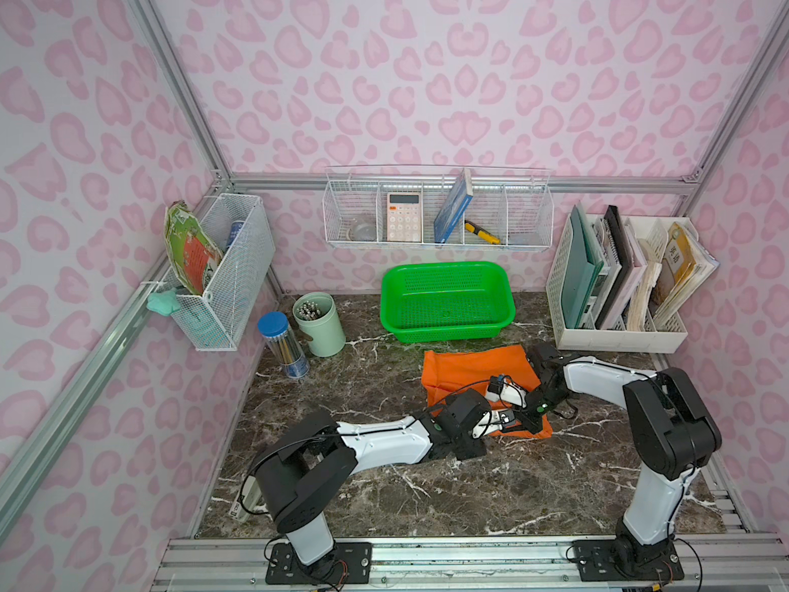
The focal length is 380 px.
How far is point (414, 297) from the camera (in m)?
1.21
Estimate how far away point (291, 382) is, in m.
1.03
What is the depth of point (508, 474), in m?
0.86
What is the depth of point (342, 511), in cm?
81.5
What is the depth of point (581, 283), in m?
0.91
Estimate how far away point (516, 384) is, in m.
0.83
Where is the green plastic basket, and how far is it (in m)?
(428, 301), 1.208 m
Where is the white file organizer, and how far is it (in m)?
(594, 281), 0.883 m
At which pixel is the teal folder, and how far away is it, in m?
(583, 272), 0.882 m
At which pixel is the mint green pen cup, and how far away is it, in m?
(316, 310), 0.956 m
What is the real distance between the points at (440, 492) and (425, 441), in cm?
30.0
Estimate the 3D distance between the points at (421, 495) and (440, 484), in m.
0.05
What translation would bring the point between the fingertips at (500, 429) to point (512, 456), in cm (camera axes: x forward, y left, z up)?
-1.7, -2.4, -5.9
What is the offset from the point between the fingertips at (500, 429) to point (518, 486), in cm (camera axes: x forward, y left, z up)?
-6.0, -3.0, -11.1
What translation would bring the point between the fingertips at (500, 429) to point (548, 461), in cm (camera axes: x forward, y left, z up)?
-2.5, -10.8, -6.8
